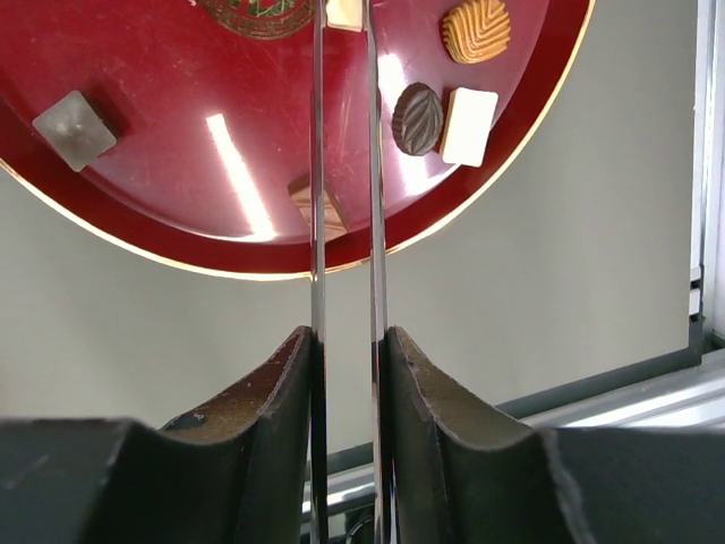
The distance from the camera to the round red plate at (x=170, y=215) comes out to 24.0 cm.
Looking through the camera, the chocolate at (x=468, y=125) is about 22.2 cm away.
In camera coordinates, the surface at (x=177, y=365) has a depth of 28.5 cm.
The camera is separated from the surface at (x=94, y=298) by 26.0 cm.
